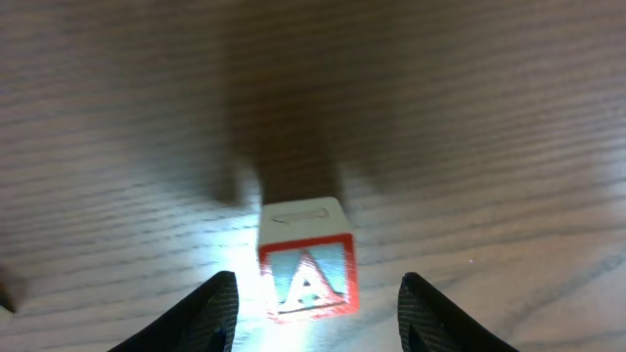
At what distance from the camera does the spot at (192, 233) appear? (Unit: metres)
0.120 m
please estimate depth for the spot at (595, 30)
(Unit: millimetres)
116 mm
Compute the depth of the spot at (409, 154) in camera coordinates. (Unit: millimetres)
121 mm
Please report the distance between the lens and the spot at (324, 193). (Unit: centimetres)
12.1 cm
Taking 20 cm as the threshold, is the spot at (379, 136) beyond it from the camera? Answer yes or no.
no
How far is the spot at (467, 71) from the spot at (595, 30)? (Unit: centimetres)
5.0 cm
